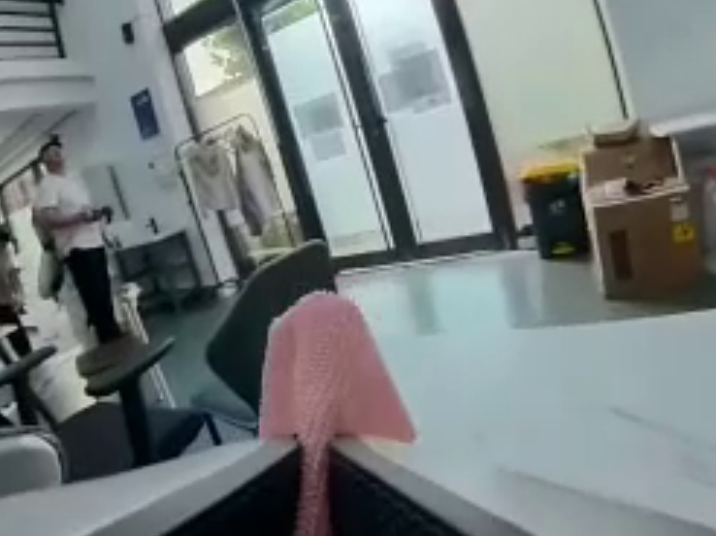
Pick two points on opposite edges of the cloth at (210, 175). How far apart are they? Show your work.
Actual size ≈ 59.3 cm
Edges: (202, 142), (219, 210)
Apparent size = sqrt((219 - 202)^2 + (210 - 142)^2) = 70 px
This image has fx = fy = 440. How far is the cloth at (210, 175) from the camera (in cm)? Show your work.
Distance from the camera = focal length * actual size / apparent size = 440 * 59.3 / 70 = 372.7 cm
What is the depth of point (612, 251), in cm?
179.4
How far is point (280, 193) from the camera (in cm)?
366.1
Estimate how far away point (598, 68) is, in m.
2.384
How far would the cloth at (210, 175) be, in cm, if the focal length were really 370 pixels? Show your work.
Distance from the camera = focal length * actual size / apparent size = 370 * 59.3 / 70 = 313.4 cm
